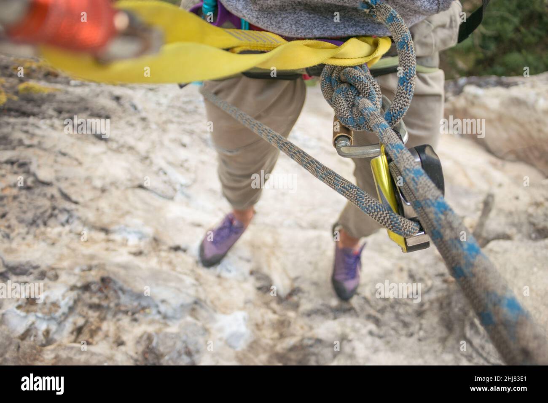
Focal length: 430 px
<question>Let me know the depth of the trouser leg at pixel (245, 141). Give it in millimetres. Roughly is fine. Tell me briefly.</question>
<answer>The depth is 934 mm.</answer>
